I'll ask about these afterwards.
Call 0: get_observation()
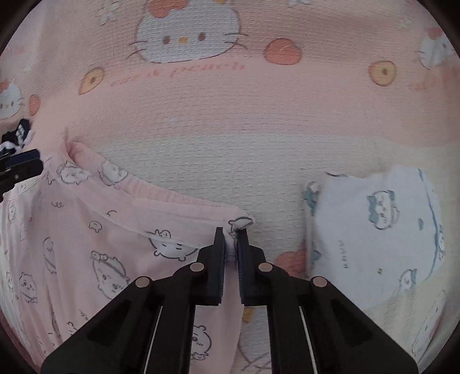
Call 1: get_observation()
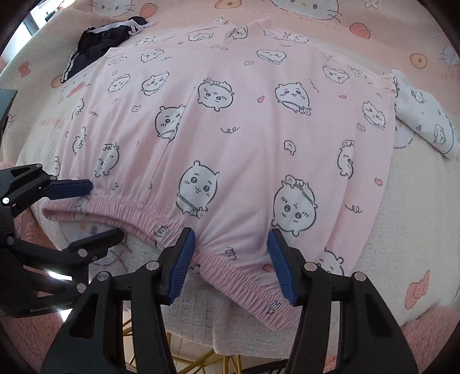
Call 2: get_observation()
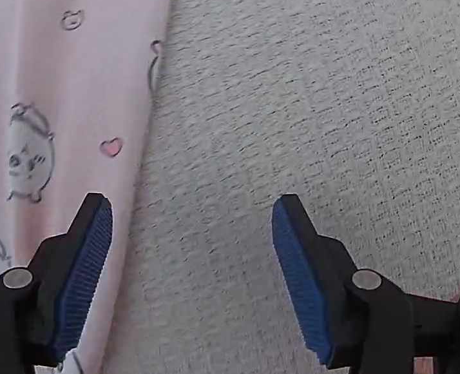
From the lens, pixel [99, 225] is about 9.7 cm away.
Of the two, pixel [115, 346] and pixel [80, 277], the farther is pixel [115, 346].
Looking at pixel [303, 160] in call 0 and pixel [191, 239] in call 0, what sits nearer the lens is pixel [191, 239] in call 0.
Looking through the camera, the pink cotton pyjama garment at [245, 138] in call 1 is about 13.3 cm away.
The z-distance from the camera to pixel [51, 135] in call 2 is 15.3 cm.
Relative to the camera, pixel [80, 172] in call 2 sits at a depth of 15.1 cm.
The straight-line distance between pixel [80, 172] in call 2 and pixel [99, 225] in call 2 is 6.3 cm.
